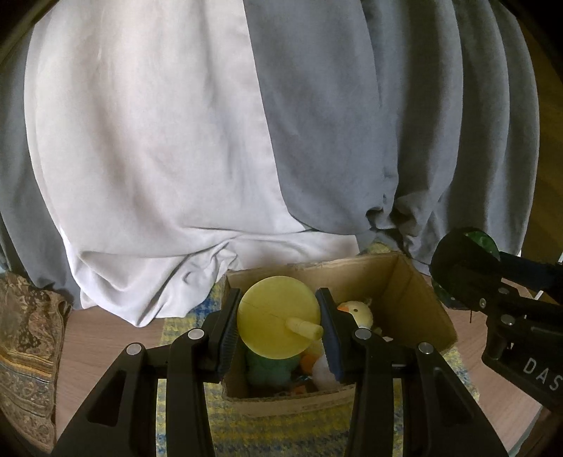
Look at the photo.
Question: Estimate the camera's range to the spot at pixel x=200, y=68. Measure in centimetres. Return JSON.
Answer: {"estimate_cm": 19.4}

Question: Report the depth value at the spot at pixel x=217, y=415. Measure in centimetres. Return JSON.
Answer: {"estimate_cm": 22.1}

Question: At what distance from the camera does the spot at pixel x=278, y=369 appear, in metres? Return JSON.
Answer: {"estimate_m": 0.248}

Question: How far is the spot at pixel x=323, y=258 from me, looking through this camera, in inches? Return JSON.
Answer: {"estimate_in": 17.7}

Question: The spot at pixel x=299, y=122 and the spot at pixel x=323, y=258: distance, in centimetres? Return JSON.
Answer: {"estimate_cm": 27.5}

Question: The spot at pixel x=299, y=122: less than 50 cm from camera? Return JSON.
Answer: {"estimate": true}

